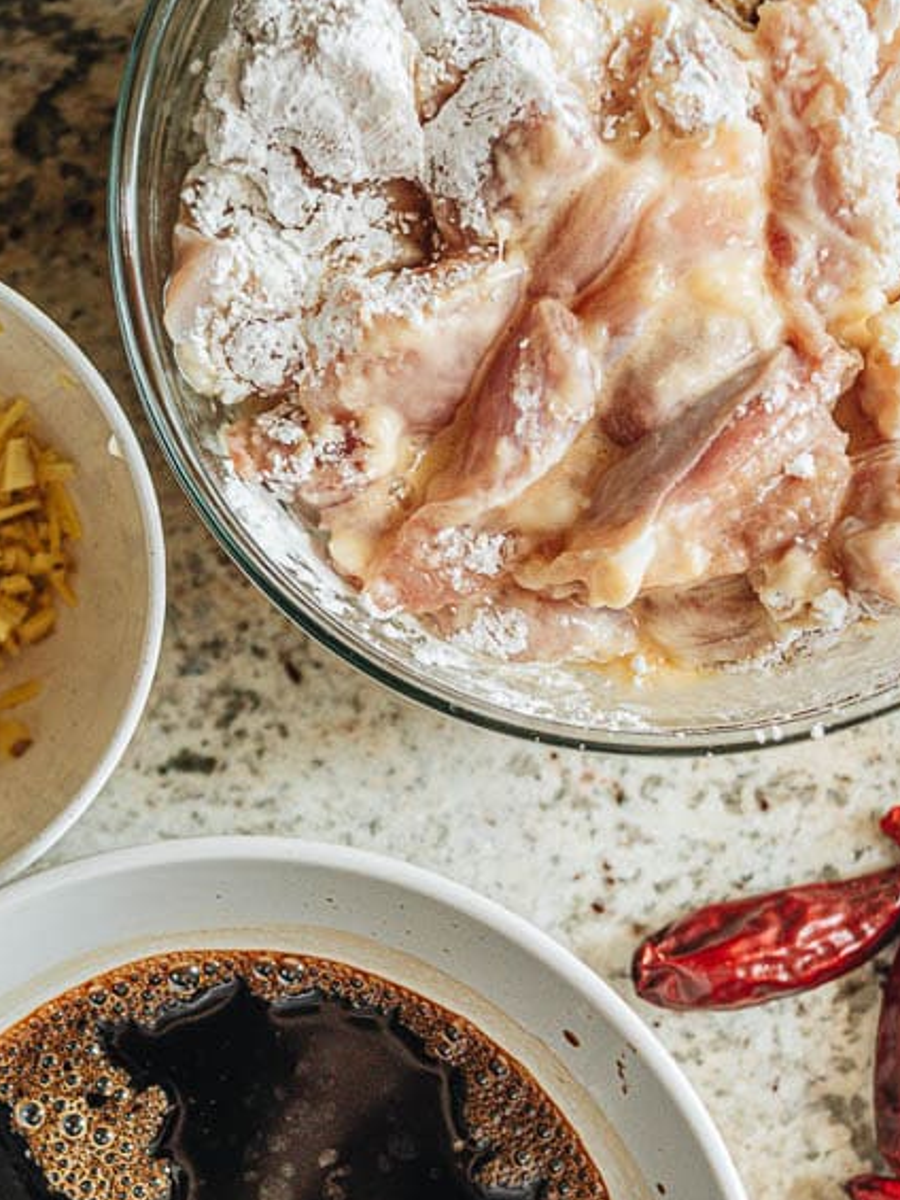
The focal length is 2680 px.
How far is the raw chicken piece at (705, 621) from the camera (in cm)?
44.1
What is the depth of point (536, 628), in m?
0.442
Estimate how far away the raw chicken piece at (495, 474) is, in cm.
41.5
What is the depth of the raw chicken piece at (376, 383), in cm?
41.9
